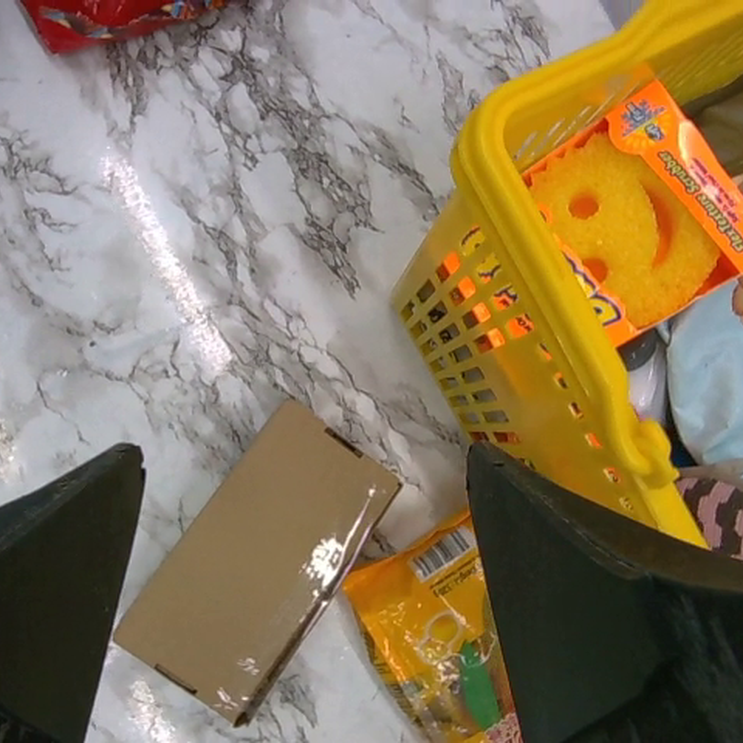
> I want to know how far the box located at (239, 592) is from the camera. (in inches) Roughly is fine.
approximately 15 in
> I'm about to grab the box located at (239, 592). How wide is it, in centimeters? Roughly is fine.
approximately 10 cm
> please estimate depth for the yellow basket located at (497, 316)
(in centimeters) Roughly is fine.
approximately 30 cm
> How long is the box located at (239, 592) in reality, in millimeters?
approximately 177 mm
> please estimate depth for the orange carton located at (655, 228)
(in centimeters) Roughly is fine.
approximately 30 cm
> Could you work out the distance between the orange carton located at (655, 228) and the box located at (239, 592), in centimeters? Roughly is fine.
approximately 31 cm
